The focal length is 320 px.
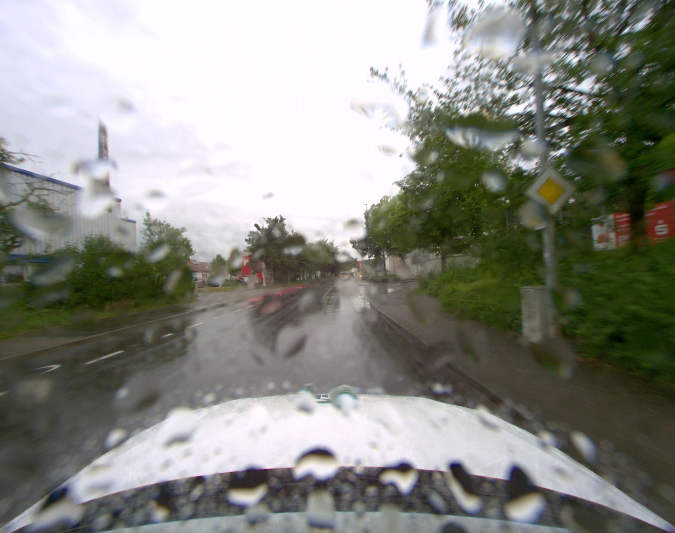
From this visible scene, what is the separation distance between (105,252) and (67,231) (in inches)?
151

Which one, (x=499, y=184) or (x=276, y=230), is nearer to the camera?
(x=499, y=184)

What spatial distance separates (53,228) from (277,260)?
28827 millimetres

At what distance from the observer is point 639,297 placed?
4160mm

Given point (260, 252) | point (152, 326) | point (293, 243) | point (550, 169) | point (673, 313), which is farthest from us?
point (293, 243)

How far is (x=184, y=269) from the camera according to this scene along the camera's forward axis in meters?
16.5

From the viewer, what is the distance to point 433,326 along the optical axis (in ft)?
26.7

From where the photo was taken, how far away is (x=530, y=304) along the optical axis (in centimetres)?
588

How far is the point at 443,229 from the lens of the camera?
16.9 m

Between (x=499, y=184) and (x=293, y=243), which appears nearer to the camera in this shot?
(x=499, y=184)

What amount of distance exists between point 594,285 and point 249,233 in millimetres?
42891

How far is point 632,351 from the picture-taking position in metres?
4.04

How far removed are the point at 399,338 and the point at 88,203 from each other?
16.4m

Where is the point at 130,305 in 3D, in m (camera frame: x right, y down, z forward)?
(-8.67, 1.62, 12.92)

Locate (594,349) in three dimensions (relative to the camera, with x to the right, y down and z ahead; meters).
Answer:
(3.74, 1.20, 4.79)

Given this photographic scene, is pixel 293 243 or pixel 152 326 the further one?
pixel 293 243

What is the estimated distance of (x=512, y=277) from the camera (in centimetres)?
772

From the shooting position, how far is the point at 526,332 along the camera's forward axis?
6.02 metres

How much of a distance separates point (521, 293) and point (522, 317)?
46cm

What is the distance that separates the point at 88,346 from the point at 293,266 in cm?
3438

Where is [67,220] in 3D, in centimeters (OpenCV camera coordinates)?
(-1233, -207, 1407)

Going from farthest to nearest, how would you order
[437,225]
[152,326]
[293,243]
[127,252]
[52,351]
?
1. [293,243]
2. [437,225]
3. [127,252]
4. [152,326]
5. [52,351]

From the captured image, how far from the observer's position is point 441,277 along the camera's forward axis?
1365 centimetres
